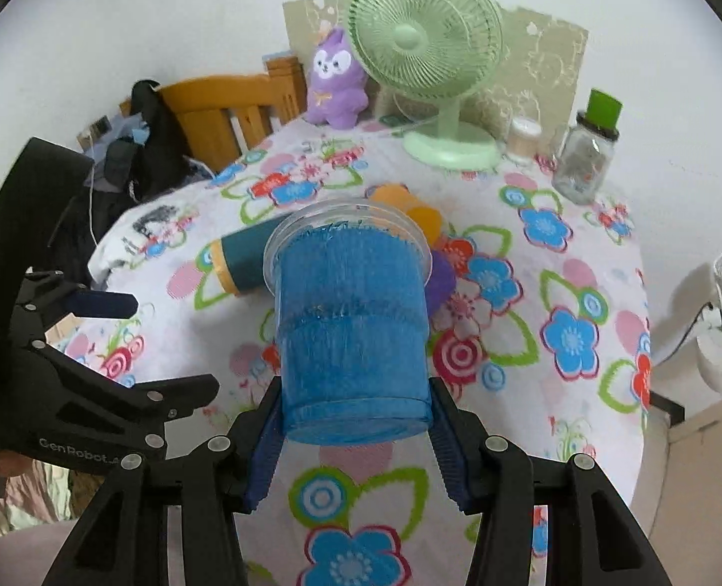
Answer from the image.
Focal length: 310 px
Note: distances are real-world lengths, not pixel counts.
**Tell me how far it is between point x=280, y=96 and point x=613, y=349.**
The distance is about 30.9 inches.

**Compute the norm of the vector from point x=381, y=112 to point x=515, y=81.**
Approximately 11.7 inches.

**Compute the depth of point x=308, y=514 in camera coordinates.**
Close to 7.7 inches.

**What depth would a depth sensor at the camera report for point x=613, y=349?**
I'd estimate 9.9 inches.

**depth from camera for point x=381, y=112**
It's roughly 23.2 inches from the lens.

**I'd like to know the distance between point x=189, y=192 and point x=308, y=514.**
30.8 inches

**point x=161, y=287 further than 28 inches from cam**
no

